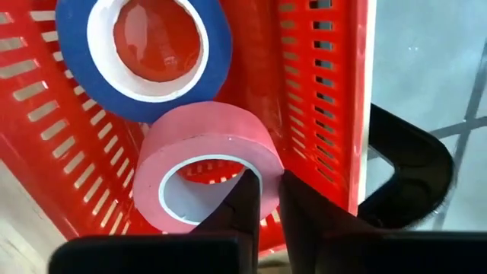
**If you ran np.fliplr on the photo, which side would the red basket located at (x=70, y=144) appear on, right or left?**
right

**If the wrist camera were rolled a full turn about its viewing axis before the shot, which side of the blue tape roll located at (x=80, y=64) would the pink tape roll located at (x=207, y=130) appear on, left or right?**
right

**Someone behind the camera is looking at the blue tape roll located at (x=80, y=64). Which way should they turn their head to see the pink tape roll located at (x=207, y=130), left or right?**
right

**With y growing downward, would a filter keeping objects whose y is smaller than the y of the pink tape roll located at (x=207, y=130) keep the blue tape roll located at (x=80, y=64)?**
yes

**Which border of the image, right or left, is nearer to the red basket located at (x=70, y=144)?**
left

